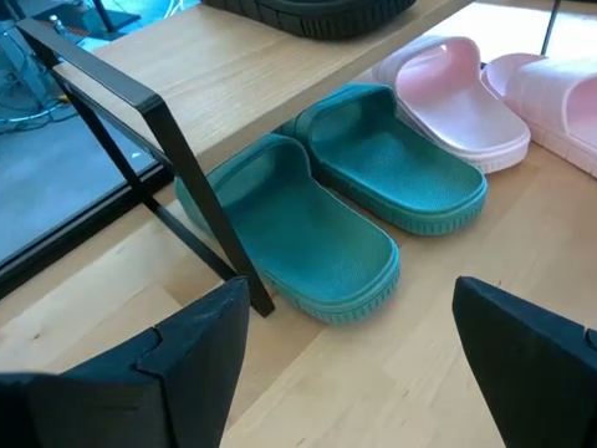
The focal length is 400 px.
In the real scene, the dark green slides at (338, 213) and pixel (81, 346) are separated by 8.8 inches, point to point.
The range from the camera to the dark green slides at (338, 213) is 12.5 inches.
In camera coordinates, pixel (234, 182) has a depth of 14.1 inches.
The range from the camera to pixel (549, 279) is 10.7 inches.
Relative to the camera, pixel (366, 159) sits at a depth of 14.3 inches.
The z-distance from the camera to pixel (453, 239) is 12.3 inches.
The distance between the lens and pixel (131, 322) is 12.5 inches.
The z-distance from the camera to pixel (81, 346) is 12.2 inches.
